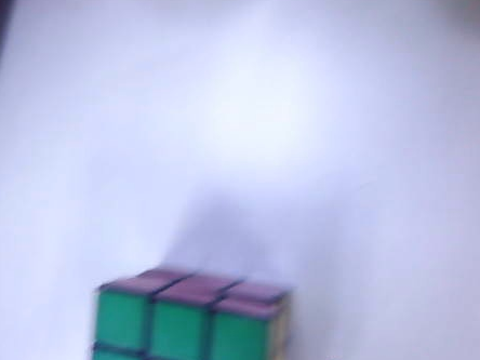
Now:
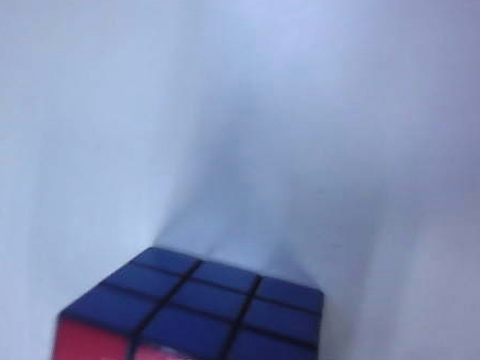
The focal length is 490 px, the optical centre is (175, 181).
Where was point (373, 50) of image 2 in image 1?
[382, 264]
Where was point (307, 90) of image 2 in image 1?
[331, 283]
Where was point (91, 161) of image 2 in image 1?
hidden
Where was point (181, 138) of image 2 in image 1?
hidden
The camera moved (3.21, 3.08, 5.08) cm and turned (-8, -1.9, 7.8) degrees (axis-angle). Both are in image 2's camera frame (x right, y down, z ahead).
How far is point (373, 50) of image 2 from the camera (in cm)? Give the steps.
Same point in image 1: (382, 264)
Lens distortion: small
With the camera's turn undone = (382, 264) rotated by (8, 1.9, -7.8) degrees = (404, 166)
Disparity in y = 166 − 50 = 116 px
Pixels from centre = 166 − 181 = -15 px
Depth = (focal length × move down − pixels from centre × move ahead) / disparity = (490 × 3.08 − (-15) × 5.08) / 116 = (1509.2 − (-76.2)) / 116 = 1585.4 / 116 = 13.7 cm
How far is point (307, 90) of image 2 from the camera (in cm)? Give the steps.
Same point in image 1: (331, 283)
Lens distortion: small
With the camera's turn undone = (331, 283) rotated by (8, 1.9, -7.8) degrees = (354, 191)
Disparity in y = 191 − 90 = 101 px
Pixels from centre = 191 − 181 = 10 px
Depth = (focal length × move down − pixels from centre × move ahead) / disparity = (490 × 3.08 − 10 × 5.08) / 101 = (1509.2 − 50.8) / 101 = 1458.4 / 101 = 14.4 cm
